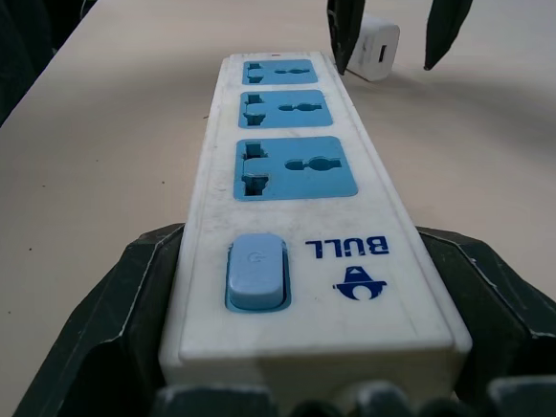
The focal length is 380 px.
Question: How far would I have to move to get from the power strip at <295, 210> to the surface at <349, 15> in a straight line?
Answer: 16.6 centimeters

